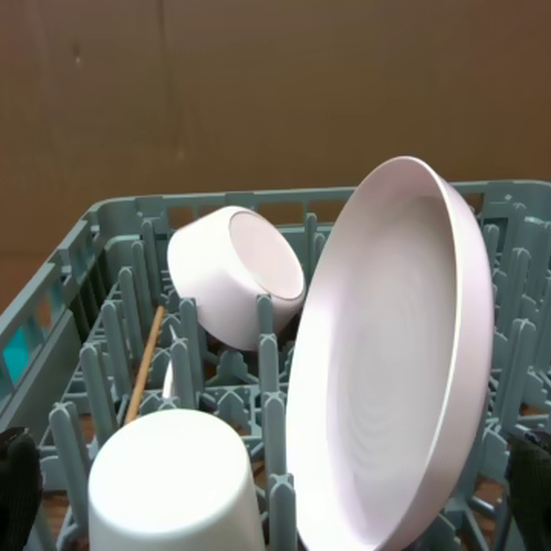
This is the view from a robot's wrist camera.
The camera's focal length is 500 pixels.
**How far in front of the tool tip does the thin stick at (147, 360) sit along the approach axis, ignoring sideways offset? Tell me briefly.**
Approximately 255 mm.

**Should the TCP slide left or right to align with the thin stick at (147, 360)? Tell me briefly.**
Left, I think.

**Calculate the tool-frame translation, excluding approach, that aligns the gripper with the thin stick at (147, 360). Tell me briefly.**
It's 101 mm to the left and 154 mm down.

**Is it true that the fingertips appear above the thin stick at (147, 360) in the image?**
No.

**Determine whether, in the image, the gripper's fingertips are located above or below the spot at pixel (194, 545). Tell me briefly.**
The gripper's fingertips appear above the spot at pixel (194, 545) in the image.

